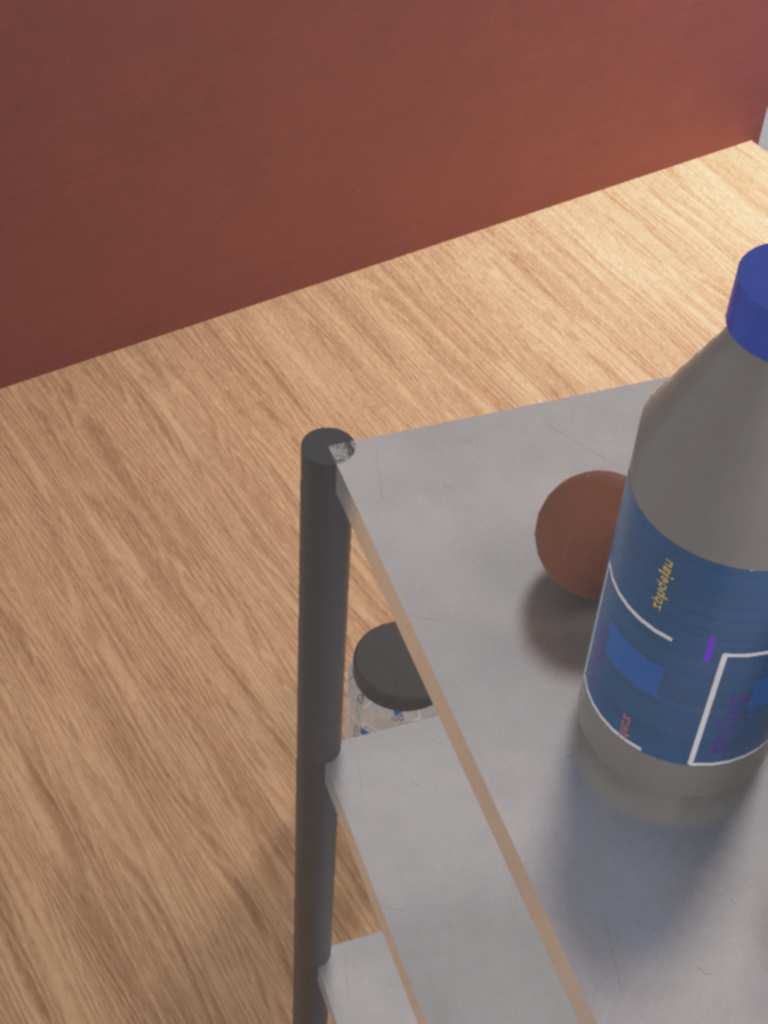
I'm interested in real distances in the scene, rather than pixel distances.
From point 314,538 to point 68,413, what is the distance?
0.81m

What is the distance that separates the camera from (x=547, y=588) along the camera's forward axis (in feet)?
1.63

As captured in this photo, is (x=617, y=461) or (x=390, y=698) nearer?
(x=617, y=461)

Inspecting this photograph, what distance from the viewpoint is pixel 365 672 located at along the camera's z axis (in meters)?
1.01

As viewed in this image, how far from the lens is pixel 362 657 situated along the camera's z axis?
1018mm

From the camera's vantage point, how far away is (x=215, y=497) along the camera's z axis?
4.158 ft

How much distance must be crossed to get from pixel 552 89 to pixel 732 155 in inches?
11.09

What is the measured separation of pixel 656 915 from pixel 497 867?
0.697ft

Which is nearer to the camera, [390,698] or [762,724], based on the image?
[762,724]

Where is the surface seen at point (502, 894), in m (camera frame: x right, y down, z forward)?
(0.047, 0.150, 0.617)

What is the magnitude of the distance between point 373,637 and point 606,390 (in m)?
0.49

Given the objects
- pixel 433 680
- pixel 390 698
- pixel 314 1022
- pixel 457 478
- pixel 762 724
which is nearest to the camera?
pixel 762 724

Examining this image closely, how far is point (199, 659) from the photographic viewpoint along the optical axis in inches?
45.31

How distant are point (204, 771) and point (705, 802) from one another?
0.68 metres

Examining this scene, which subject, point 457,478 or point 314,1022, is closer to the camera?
point 457,478

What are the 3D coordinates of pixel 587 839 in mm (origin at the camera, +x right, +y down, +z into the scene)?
(56, 90, 433)

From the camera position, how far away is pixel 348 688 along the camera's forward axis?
40.63 inches

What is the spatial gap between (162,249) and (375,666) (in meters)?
0.50

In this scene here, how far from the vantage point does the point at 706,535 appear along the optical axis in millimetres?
373

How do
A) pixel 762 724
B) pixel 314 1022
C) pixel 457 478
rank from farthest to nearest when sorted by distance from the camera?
1. pixel 314 1022
2. pixel 457 478
3. pixel 762 724

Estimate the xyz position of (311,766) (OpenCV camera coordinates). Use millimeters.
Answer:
(-30, 106, 657)

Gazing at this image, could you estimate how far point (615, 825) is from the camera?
43.6cm

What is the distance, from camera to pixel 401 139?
1407 mm
